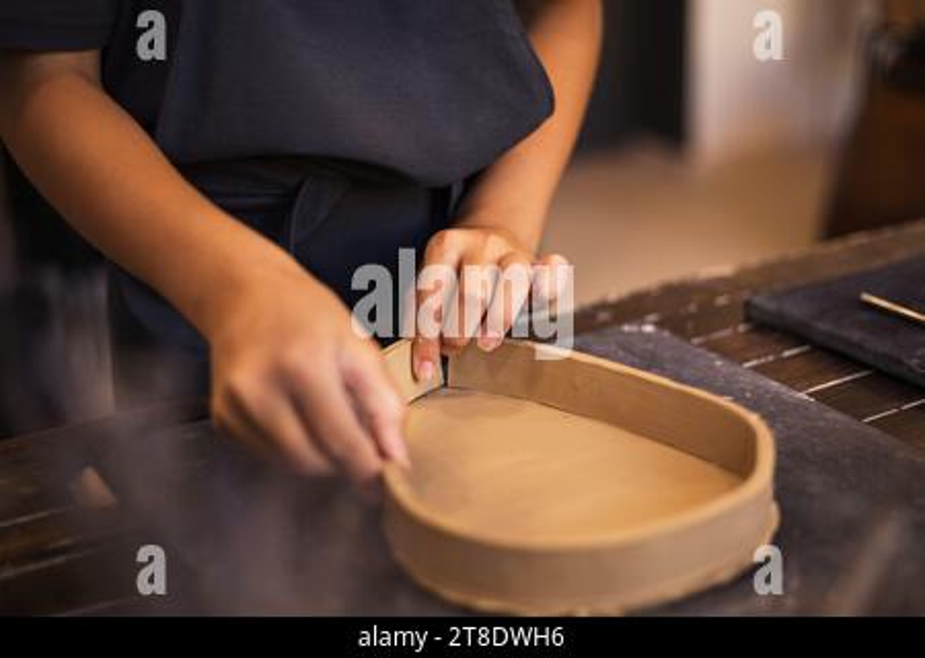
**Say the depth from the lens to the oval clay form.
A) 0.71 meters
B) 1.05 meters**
B

